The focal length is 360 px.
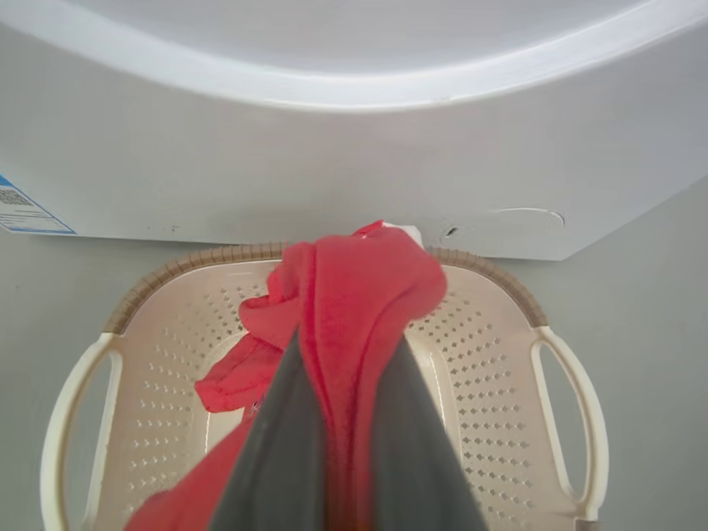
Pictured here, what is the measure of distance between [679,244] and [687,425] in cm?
24.6

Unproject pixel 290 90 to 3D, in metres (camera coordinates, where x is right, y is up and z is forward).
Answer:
(-0.038, 0.103, 0.210)

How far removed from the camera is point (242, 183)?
11.08 inches

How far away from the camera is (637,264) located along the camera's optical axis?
47.5 cm

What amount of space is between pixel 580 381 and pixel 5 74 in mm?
377

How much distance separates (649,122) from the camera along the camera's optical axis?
0.214 meters

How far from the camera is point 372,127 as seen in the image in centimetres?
22.4

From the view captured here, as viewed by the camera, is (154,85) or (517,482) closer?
(154,85)

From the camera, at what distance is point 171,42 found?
0.624 ft

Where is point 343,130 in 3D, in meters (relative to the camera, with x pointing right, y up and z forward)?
(-0.007, 0.086, 0.227)

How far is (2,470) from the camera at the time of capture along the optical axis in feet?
1.072

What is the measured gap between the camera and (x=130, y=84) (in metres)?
0.196

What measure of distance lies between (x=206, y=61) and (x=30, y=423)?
384 mm

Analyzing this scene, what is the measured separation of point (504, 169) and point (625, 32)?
10.5 cm

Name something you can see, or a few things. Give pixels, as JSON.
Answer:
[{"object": "basket", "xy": [476, 355]}, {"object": "cloth", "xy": [359, 280]}]

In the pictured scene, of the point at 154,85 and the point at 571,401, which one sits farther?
the point at 571,401

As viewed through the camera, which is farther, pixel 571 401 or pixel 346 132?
pixel 571 401

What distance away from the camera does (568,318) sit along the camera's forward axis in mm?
434
